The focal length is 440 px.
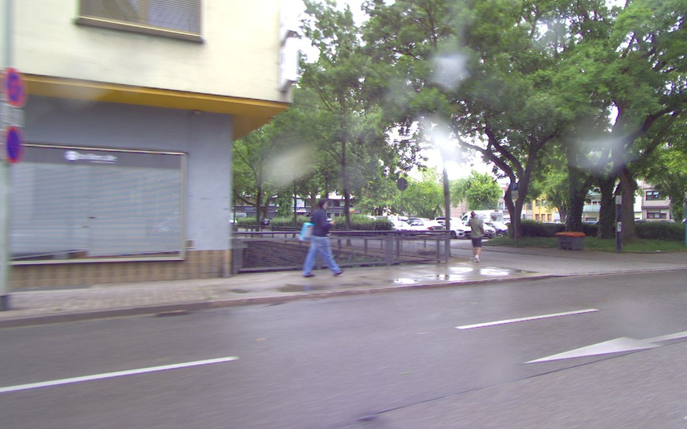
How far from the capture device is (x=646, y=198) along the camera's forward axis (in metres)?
66.0

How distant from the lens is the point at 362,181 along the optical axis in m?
49.7

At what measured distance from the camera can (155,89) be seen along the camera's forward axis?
9006 mm

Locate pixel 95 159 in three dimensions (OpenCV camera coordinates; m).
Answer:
(-5.09, -1.10, 9.46)

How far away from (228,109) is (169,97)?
1.28 m

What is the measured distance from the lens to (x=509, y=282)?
32.2 feet

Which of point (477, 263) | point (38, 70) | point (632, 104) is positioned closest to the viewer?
point (38, 70)

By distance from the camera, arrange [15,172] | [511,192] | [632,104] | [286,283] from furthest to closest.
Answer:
[511,192] → [632,104] → [286,283] → [15,172]

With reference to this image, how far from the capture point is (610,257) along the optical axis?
16.7 m

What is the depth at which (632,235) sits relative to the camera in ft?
70.1

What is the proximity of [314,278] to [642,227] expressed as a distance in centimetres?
2396

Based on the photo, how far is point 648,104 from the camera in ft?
44.1

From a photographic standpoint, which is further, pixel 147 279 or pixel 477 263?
pixel 477 263

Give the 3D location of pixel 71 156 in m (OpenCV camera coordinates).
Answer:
(-5.48, -1.14, 9.32)

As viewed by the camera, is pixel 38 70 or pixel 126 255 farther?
pixel 126 255

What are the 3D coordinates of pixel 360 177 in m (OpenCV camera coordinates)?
(1.96, -4.08, 50.07)

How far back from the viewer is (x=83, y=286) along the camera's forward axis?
8.98m

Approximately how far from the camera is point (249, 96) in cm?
963

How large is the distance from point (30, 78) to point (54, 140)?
1.32 m

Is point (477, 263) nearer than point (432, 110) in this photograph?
No

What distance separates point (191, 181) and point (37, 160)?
9.28 feet

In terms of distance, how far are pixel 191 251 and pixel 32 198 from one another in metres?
3.12

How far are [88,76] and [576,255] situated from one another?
16.9 meters
